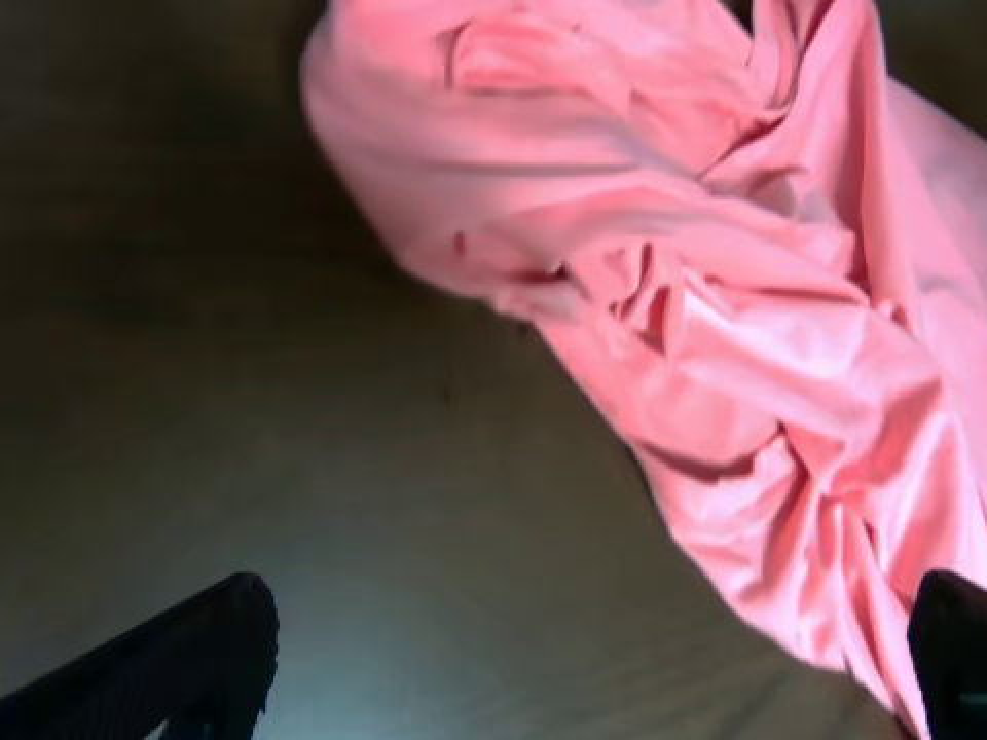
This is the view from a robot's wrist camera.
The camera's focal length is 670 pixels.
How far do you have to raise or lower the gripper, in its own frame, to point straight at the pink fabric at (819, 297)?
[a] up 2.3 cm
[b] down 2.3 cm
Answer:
[b] down 2.3 cm
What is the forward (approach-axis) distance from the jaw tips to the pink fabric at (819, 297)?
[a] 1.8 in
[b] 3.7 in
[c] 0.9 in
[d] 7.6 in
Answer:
[d] 7.6 in
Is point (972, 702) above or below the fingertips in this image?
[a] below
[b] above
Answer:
[a] below
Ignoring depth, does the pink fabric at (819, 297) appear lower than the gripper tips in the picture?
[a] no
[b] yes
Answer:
[a] no
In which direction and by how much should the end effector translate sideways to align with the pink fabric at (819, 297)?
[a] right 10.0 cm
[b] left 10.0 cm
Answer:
[a] right 10.0 cm
